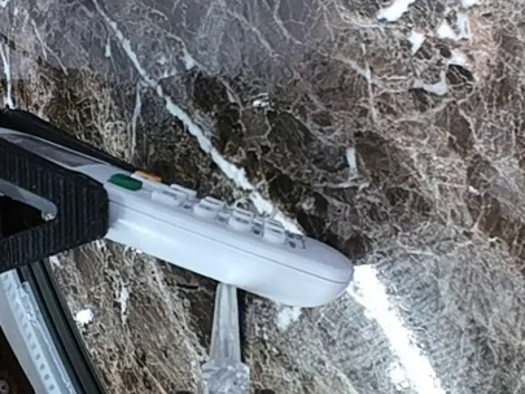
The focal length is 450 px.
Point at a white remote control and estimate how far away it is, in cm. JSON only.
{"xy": [245, 250], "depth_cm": 12.7}
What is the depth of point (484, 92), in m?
0.121
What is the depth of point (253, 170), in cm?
18.8
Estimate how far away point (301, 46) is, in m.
0.165
